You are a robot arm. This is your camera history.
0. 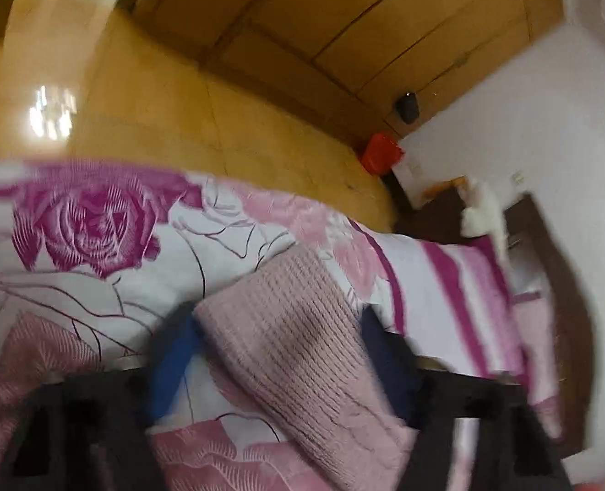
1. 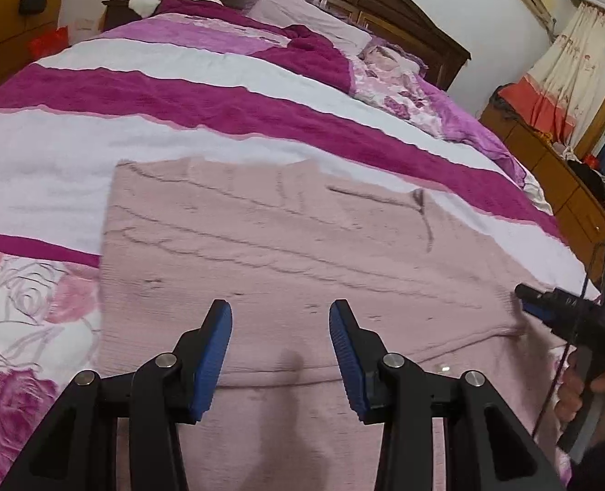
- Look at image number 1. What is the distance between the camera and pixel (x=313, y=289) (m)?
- Somewhere near 0.19 meters.
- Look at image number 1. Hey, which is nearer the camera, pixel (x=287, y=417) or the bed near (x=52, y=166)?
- It looks like pixel (x=287, y=417) is nearer.
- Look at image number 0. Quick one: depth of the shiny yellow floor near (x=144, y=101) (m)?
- That's 0.78 meters.
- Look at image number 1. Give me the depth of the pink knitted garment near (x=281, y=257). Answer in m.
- Roughly 0.20 meters from the viewpoint.
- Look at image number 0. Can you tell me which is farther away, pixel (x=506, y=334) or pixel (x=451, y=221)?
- Probably pixel (x=451, y=221).
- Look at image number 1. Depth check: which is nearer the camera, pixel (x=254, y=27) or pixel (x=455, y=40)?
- Pixel (x=254, y=27) is in front.
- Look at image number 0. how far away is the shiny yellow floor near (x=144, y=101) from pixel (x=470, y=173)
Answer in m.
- About 2.05 meters apart.
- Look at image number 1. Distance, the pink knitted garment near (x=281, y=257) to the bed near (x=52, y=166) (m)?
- Around 0.22 meters.
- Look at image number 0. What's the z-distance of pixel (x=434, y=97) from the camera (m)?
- Its depth is about 1.70 meters.
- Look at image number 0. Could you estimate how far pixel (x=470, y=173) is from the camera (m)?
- 1.76 meters, roughly.
